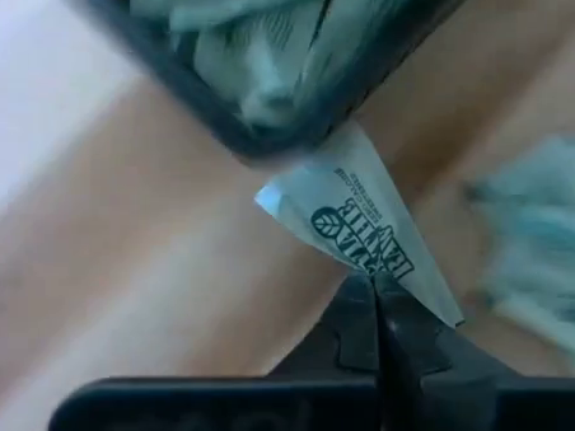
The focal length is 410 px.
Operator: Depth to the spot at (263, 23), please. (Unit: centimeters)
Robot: 9.7 centimeters
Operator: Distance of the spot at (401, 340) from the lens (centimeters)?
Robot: 7.1 centimeters
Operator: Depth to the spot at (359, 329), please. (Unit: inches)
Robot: 2.9 inches
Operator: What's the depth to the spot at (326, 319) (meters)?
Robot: 0.078 meters
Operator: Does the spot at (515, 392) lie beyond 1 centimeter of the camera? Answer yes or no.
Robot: Yes
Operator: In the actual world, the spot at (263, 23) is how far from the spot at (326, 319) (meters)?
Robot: 0.068 meters
